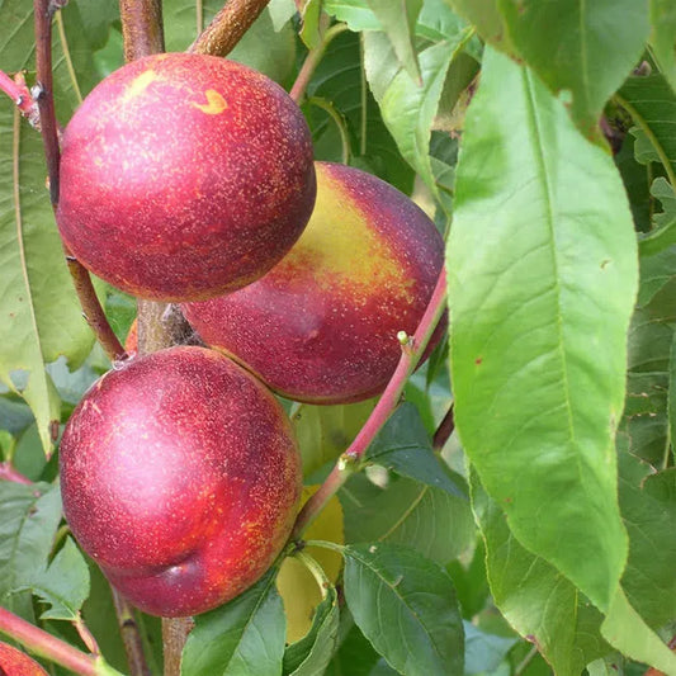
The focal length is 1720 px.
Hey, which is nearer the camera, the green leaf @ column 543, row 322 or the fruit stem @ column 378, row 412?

the green leaf

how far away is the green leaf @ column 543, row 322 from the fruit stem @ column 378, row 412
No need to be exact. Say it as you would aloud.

ninety-eight millimetres

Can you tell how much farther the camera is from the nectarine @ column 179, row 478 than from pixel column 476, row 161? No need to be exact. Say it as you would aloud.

eighty-one millimetres

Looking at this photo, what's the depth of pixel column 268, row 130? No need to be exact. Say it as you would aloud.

four hundred six millimetres

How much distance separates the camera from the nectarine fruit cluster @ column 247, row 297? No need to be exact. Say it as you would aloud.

four hundred fifty-seven millimetres

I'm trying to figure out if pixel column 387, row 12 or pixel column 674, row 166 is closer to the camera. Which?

pixel column 387, row 12

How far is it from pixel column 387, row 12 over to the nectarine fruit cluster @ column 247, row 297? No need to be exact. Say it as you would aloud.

one hundred forty-one millimetres

